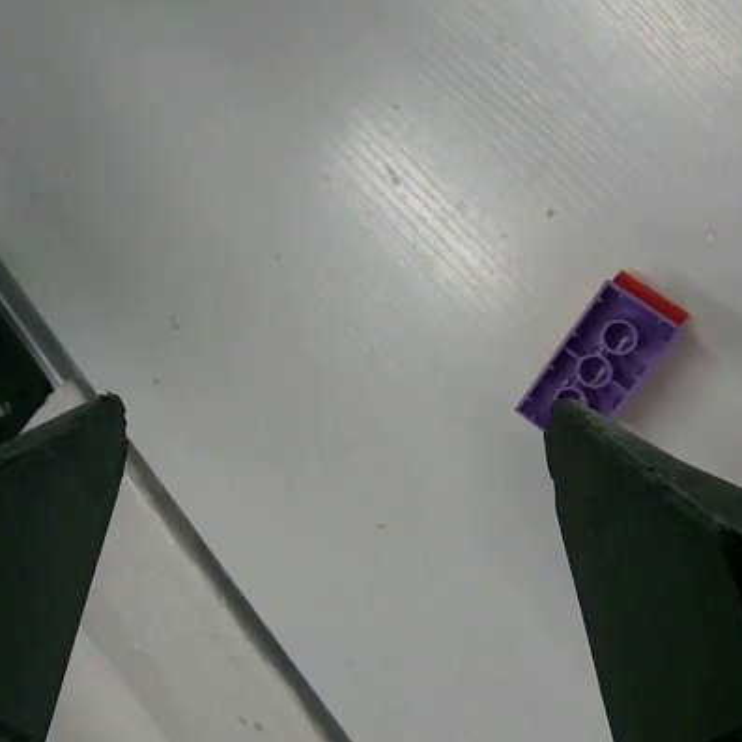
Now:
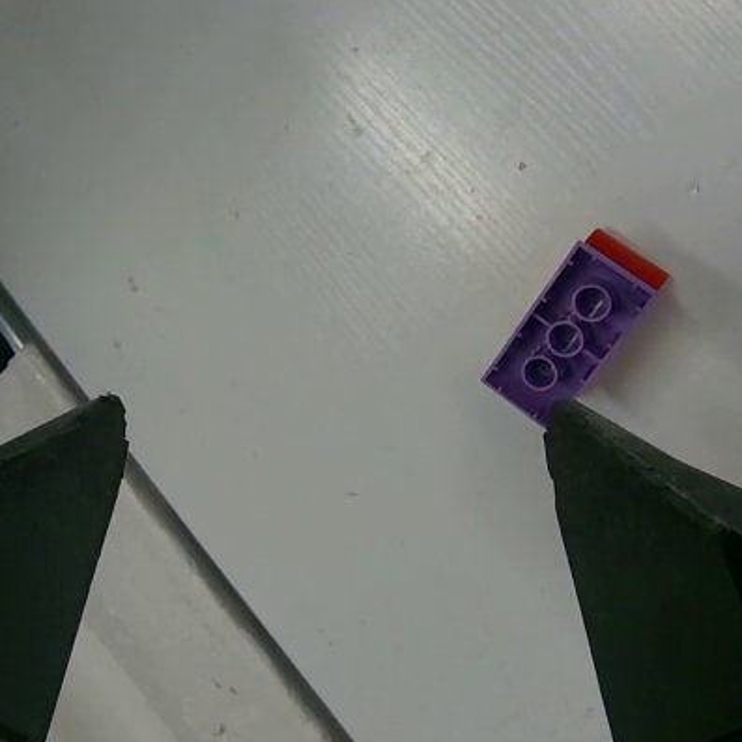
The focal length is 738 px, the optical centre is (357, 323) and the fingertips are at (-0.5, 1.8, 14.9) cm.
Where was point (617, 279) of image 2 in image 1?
[643, 315]
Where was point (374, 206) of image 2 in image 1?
[410, 250]
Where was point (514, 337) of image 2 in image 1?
[547, 369]
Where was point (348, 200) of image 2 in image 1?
[385, 244]
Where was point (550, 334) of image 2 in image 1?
[580, 366]
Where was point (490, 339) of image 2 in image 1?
[523, 371]
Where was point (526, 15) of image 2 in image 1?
[554, 79]
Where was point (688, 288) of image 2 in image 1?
[708, 327]
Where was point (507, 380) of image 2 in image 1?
[539, 409]
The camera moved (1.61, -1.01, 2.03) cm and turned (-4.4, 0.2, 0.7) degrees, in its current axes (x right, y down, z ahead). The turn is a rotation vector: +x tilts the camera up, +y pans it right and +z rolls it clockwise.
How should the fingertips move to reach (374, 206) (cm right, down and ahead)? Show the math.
Same point in image 1: (410, 250)
Lens distortion: small
Corrected for the turn = (410, 250) rotated by (4.4, -0.2, -0.7) degrees = (407, 192)
Disparity in x = 407 - 374 = 33 px
Pixels from centre = 407 - 357 = 50 px
Depth = (focal length * move right - pixels from centre * move ahead) / disparity = (738 * 1.61 - 50 * 2.03) / 33 = (1188.18 - 101.5) / 33 = 1086.68 / 33 = 32.9 cm
Right of the camera = (x - centre x) * depth / focal length = (374 - 357) * 32.9 / 738 = 0.8 cm
Down from the camera = (y - centre y) * depth / focal length = (206 - 323) * 32.9 / 738 = -5.2 cm
From the fingertips = (right, down, depth) - fingertips = (0.8, -5.2, 32.9) - (-0.5, 1.8, 14.9) = (1.3, -7.0, 18.0) cm
Between the fingers? no
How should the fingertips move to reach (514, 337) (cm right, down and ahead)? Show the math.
Same point in image 1: (547, 369)
Lens distortion: small
Corrected for the turn = (547, 369) rotated by (4.4, -0.2, -0.7) degrees = (544, 310)
Disparity in x = 544 - 514 = 30 px
Pixels from centre = 544 - 357 = 187 px
Depth = (focal length * move right - pixels from centre * move ahead) / disparity = (738 * 1.61 - 187 * 2.03) / 30 = (1188.18 - 379.61) / 30 = 808.57 / 30 = 27.0 cm
Right of the camera = (x - centre x) * depth / focal length = (514 - 357) * 27.0 / 738 = 5.7 cm
Down from the camera = (y - centre y) * depth / focal length = (337 - 323) * 27.0 / 738 = 0.5 cm
From the fingertips = (right, down, depth) - fingertips = (5.7, 0.5, 27.0) - (-0.5, 1.8, 14.9) = (6.2, -1.3, 12.1) cm
Between the fingers? no
